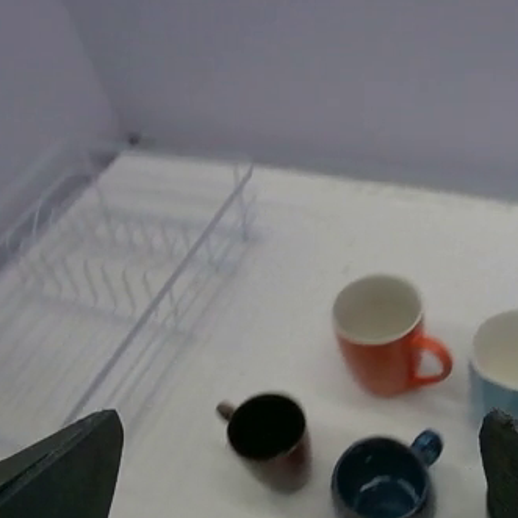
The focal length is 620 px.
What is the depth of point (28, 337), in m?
0.76
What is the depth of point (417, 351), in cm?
54.4
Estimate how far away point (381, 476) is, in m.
0.53
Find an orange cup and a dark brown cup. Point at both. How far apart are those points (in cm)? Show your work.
Orange cup: at (377, 315), depth ≈ 57.6 cm
Dark brown cup: at (266, 426), depth ≈ 54.3 cm
Gap in the image plane ≈ 14.2 cm
Depth gap = 57.6 − 54.3 = 3.3 cm
Total distance = √(gap in the image plane² + depth gap²) = √(14.2² + 3.3²) = 14.6 cm
